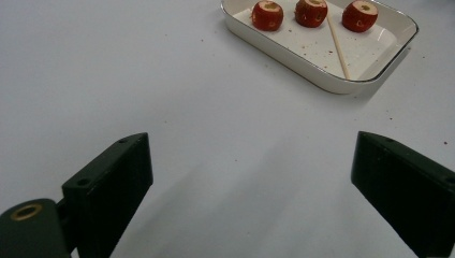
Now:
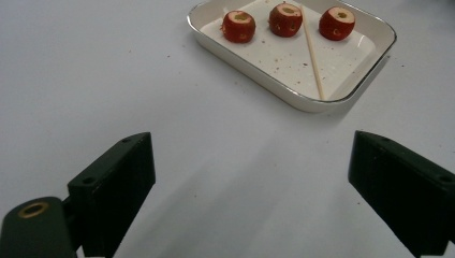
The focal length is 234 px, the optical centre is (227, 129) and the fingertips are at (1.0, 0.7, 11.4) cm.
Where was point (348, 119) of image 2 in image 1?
[373, 102]
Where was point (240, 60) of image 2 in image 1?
[272, 43]
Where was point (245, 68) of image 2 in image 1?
[276, 51]
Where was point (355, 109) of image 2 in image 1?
[380, 93]
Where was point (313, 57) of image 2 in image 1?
[338, 46]
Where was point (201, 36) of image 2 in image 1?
[233, 21]
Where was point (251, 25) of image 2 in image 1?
[280, 14]
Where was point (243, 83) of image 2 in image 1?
[272, 66]
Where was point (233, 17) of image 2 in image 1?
[263, 6]
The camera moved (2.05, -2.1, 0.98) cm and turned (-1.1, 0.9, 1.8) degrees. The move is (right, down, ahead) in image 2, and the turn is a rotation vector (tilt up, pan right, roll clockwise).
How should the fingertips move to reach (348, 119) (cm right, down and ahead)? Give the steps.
Match in image 1: (373, 102)
Lens distortion: small
With the camera's turn undone = (373, 102) rotated by (1.1, -0.9, -1.8) degrees = (367, 93)
Shift in y = 93 − 119 = -26 px
Pixels from centre = 93 − 129 = -36 px
Depth = (focal length × move down − pixels from centre × move ahead) ÷ shift = (234 × (-2.1) − (-36) × 0.98) ÷ (-26) = (-491.4 − (-35.28)) ÷ (-26) = -456.12 ÷ (-26) = 17.5 cm
Right of the camera = (x − centre x) × depth ÷ focal length = (348 − 227) × 17.5 ÷ 234 = 9.0 cm
Down from the camera = (y − centre y) × depth ÷ focal length = (119 − 129) × 17.5 ÷ 234 = -0.7 cm
From the fingertips = (right, down, depth) − fingertips = (9.0, -0.7, 17.5) − (1.0, 0.7, 11.4) = (8.0, -1.4, 6.1) cm
Would the fingertips close on that exact spot? no
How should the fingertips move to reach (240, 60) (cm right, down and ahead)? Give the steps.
Match in image 1: (272, 43)
Lens distortion: small
With the camera's turn undone = (272, 43) rotated by (1.1, -0.9, -1.8) degrees = (266, 37)
Shift in x = 266 − 240 = 26 px
Pixels from centre = 266 − 227 = 39 px
Depth = (focal length × move right − pixels from centre × move ahead) ÷ shift = (234 × 2.05 − 39 × 0.98) ÷ 26 = (479.7 − 38.22) ÷ 26 = 441.48 ÷ 26 = 17.0 cm
Right of the camera = (x − centre x) × depth ÷ focal length = (240 − 227) × 17.0 ÷ 234 = 0.9 cm
Down from the camera = (y − centre y) × depth ÷ focal length = (60 − 129) × 17.0 ÷ 234 = -5.0 cm
From the fingertips = (right, down, depth) − fingertips = (0.9, -5.0, 17.0) − (1.0, 0.7, 11.4) = (-0.1, -5.7, 5.6) cm
Would the fingertips close on that exact spot? no
